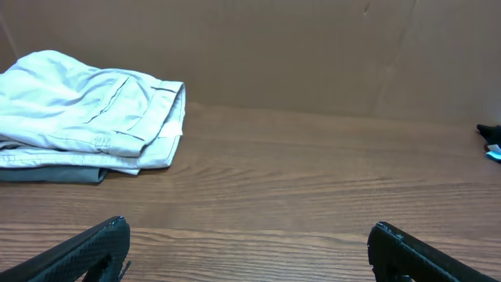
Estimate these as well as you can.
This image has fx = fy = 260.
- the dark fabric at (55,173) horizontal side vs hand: left
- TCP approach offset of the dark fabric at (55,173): 21 centimetres
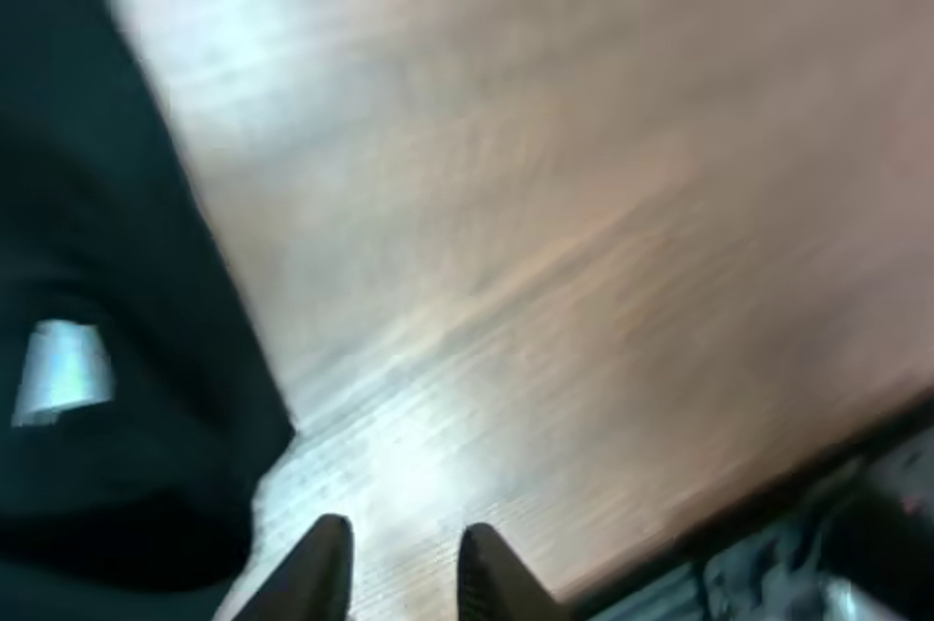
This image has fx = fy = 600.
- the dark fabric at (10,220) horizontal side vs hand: left
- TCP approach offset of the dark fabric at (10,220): 13 centimetres
